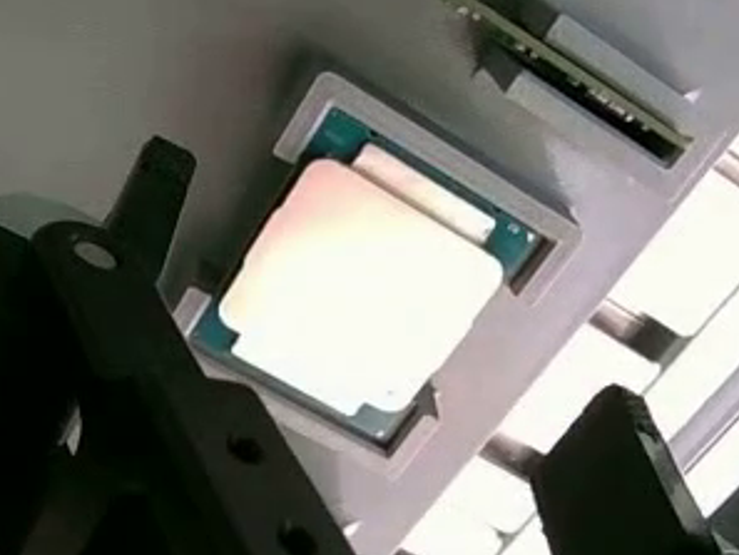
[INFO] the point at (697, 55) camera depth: 7.3 in
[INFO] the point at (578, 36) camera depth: 6.3 in
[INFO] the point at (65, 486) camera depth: 3.9 in
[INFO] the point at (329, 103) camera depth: 6.9 in
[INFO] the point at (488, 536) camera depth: 9.3 in
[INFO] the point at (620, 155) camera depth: 6.7 in
